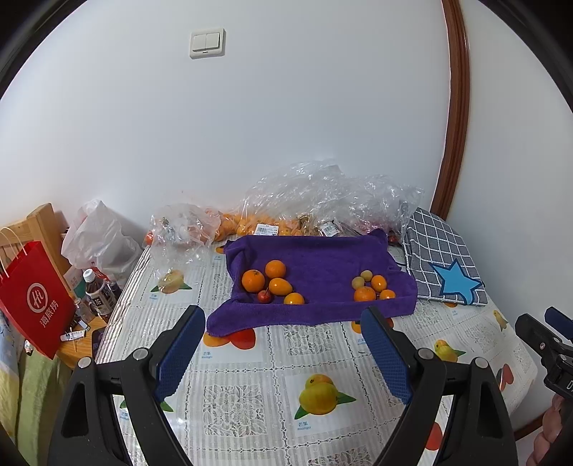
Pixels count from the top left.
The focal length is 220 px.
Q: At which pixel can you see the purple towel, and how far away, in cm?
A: (322, 272), 46 centimetres
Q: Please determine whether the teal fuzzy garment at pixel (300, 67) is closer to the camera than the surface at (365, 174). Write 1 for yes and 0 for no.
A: can't see any teal fuzzy garment
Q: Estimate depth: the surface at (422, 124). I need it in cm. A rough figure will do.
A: around 54 centimetres
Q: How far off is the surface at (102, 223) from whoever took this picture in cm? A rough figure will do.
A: around 42 centimetres
